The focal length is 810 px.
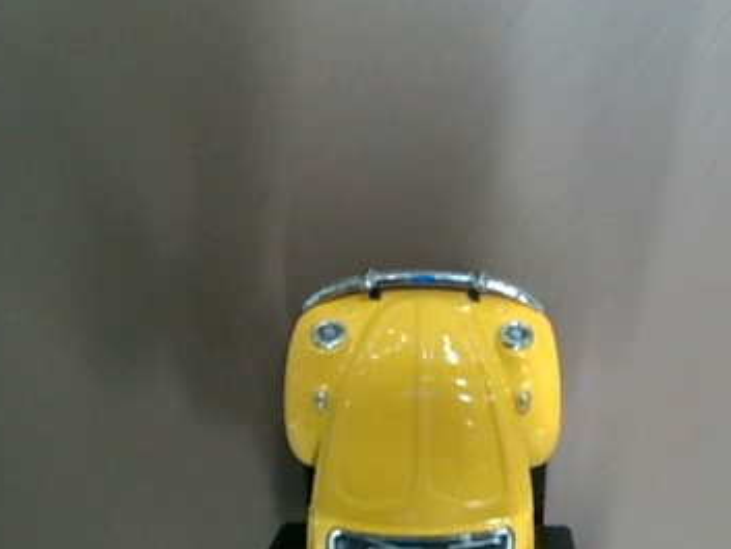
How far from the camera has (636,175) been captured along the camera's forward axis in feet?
0.481

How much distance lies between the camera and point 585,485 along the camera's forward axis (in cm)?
16.2

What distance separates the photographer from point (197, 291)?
0.524ft

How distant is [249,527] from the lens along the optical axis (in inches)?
6.70

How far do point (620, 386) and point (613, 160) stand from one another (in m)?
0.045

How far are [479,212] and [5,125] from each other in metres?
0.089

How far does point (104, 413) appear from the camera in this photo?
0.167 meters

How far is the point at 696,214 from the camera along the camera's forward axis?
147mm

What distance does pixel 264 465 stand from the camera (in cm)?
16.7

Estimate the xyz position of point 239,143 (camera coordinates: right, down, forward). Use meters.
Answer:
(-0.023, -0.024, 0.153)

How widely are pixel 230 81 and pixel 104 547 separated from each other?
99 millimetres

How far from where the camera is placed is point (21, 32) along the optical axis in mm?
152

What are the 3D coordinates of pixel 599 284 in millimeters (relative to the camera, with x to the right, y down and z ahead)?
(46, 2, 152)

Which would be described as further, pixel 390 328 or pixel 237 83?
pixel 237 83

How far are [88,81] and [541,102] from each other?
0.083 metres

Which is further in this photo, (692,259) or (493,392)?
(692,259)

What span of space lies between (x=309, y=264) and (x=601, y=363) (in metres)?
0.061

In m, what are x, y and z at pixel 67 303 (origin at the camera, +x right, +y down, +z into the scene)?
(-0.057, 0.006, 0.163)

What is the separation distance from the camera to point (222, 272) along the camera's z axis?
0.158 metres

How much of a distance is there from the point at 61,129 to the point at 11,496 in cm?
7.6
